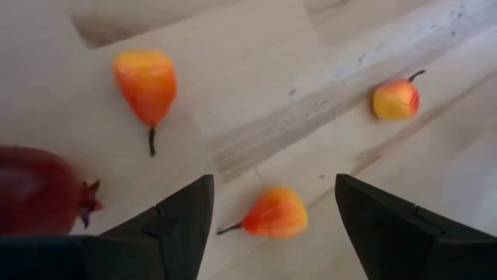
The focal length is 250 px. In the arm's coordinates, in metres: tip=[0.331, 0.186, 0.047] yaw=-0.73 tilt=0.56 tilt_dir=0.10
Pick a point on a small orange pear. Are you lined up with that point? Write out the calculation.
Small orange pear: pixel (273, 214)
Going straight down, the gripper lands at: (238, 175)
Gap right in the image ≈ 0.014 m
Gap up in the image ≈ -0.020 m
Image right, in the arm's axes = (cos(yaw), sin(yaw)) = (cos(-0.73), sin(-0.73)) = (0.745, -0.667)
Image up, in the arm's axes = (-sin(yaw), cos(yaw)) = (0.667, 0.745)
Move = gap right * image right + gap up * image up = 0.014 * (0.745, -0.667) + (-0.020) * (0.667, 0.745) = (-0.003, -0.024) m
Target = tip + move = (0.331, 0.186) + (-0.003, -0.024) = (0.328, 0.162) m
Distance to move = sqrt((-0.003)^2 + (-0.024)^2) = 0.024 m
Lined up (within 0.02 m)? 0.024 >= 0.02, so no
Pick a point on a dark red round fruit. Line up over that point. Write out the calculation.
Dark red round fruit: pixel (35, 190)
Going straight down, the gripper lands at: (238, 175)
Gap right in the image ≈ -0.087 m
Gap up in the image ≈ 0.000 m
Image right, in the arm's axes = (cos(yaw), sin(yaw)) = (cos(-0.73), sin(-0.73)) = (0.745, -0.667)
Image up, in the arm's axes = (-sin(yaw), cos(yaw)) = (0.667, 0.745)
Move = gap right * image right + gap up * image up = -0.087 * (0.745, -0.667) + 0.000 * (0.667, 0.745) = (-0.065, 0.058) m
Target = tip + move = (0.331, 0.186) + (-0.065, 0.058) = (0.266, 0.244) m
Distance to move = sqrt((-0.065)^2 + 0.058^2) = 0.087 m
Lined up to begin with (within 0.02 m)? 0.087 >= 0.02, so no
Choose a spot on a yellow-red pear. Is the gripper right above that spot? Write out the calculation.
Yellow-red pear: pixel (396, 99)
Going straight down, the gripper lands at: (238, 175)
Gap right in the image ≈ 0.106 m
Gap up in the image ≈ 0.051 m
Image right, in the arm's axes = (cos(yaw), sin(yaw)) = (cos(-0.73), sin(-0.73)) = (0.745, -0.667)
Image up, in the arm's axes = (-sin(yaw), cos(yaw)) = (0.667, 0.745)
Move = gap right * image right + gap up * image up = 0.106 * (0.745, -0.667) + 0.051 * (0.667, 0.745) = (0.113, -0.033) m
Target = tip + move = (0.331, 0.186) + (0.113, -0.033) = (0.444, 0.153) m
Distance to move = sqrt(0.113^2 + (-0.033)^2) = 0.118 m
Lined up (within 0.02 m)? 0.118 >= 0.02, so no
